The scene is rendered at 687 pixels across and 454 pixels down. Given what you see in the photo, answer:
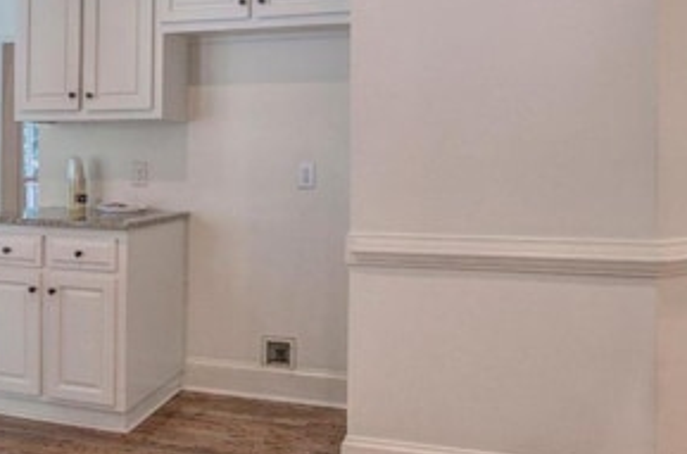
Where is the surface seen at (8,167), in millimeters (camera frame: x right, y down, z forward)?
(-2591, -459, 5056)

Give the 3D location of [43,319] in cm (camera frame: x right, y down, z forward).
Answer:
(-135, 41, 301)

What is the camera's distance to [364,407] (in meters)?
2.61

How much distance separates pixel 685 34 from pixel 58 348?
2.75 metres

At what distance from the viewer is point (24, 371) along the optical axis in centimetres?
304

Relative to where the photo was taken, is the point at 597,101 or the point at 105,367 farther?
the point at 105,367

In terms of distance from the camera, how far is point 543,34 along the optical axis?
2355 mm

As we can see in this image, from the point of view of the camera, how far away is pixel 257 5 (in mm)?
3077

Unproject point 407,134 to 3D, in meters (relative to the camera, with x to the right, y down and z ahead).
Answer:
(0.22, -0.34, 2.48)

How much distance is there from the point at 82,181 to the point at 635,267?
2498 millimetres

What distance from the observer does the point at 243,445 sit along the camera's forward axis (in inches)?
115

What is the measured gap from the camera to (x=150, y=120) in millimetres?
3365

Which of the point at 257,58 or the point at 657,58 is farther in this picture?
the point at 257,58

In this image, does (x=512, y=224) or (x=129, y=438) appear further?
(x=129, y=438)

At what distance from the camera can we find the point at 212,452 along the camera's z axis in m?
2.85

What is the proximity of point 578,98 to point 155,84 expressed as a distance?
6.23ft

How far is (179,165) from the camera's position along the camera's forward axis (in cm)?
354

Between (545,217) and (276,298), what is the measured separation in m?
1.52

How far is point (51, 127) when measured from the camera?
3.64 metres

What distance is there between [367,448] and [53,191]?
86.5 inches

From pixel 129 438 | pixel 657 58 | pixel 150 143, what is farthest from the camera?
pixel 150 143

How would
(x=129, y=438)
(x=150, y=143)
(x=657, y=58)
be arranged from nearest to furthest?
(x=657, y=58) → (x=129, y=438) → (x=150, y=143)

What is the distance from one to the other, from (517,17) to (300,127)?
132cm
